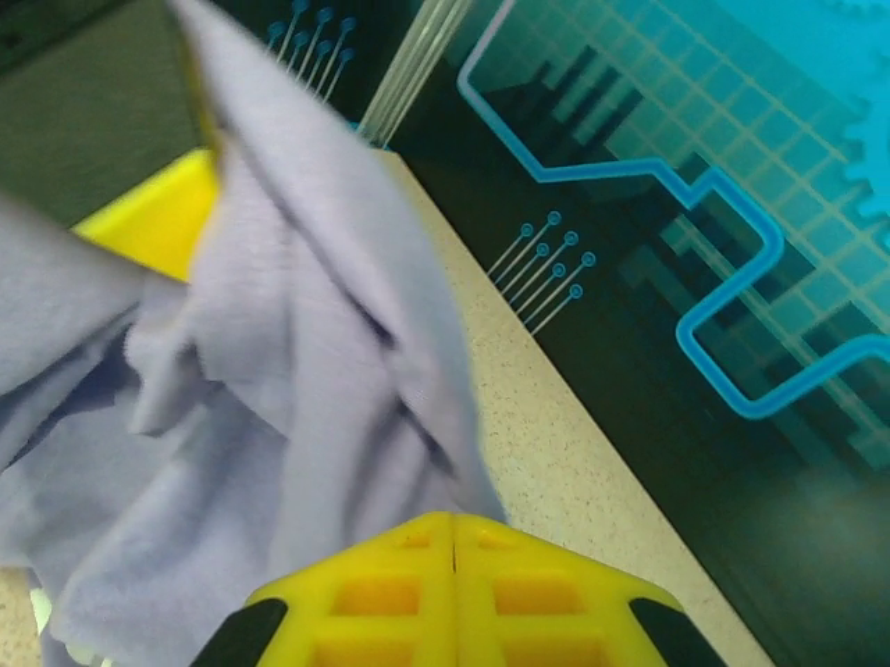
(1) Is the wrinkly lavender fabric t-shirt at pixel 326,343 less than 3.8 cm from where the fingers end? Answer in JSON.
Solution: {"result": false}
